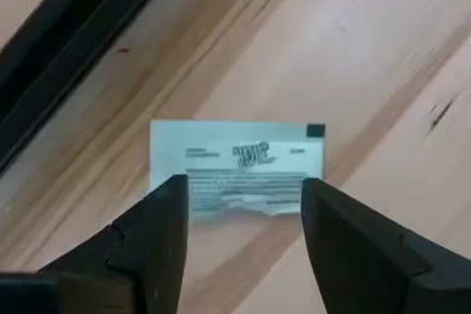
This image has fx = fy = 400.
1. my fingertips and the small packet, less than 0.06 metres apart? Yes or no?
Yes
